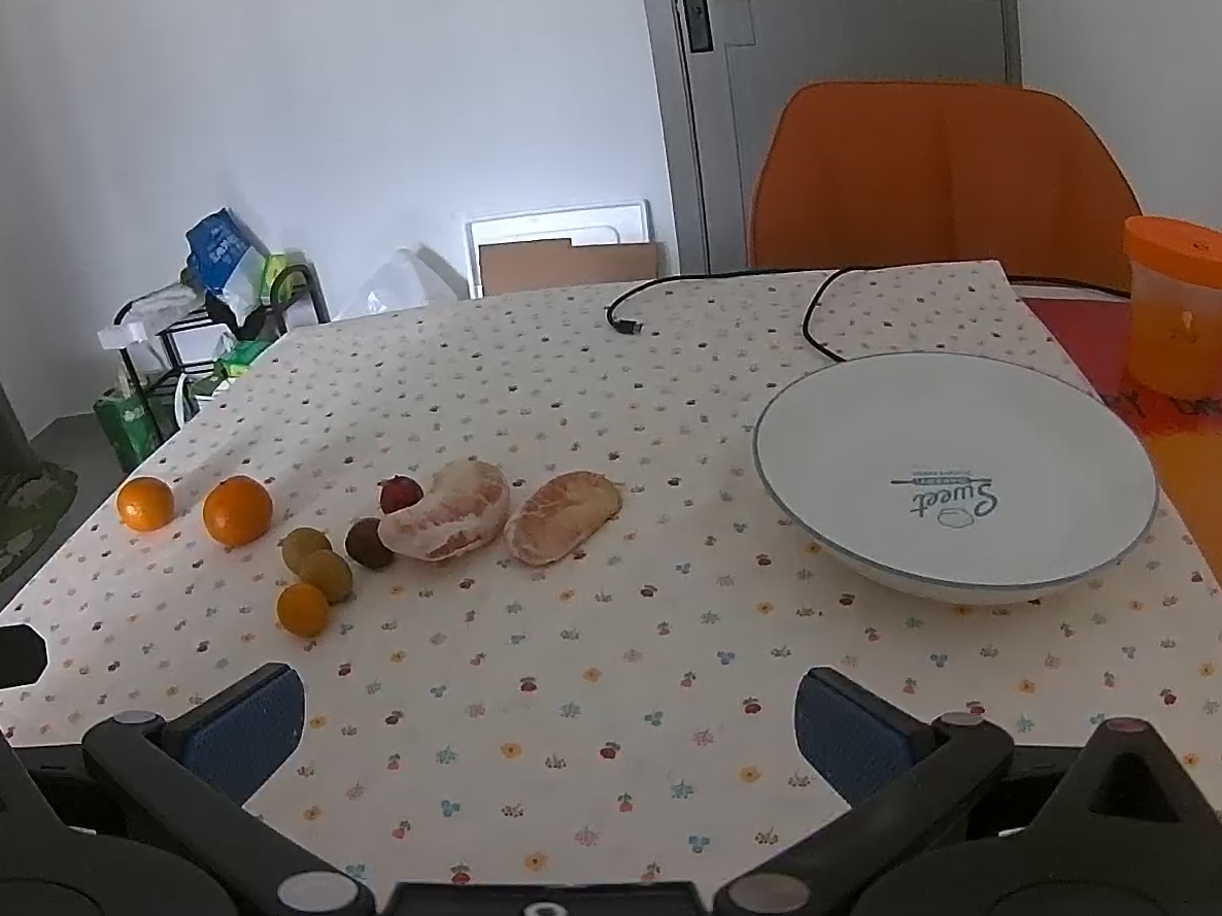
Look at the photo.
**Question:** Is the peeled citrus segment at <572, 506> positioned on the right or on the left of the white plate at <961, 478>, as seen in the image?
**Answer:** Left

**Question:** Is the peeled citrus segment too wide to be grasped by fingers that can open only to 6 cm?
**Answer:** No

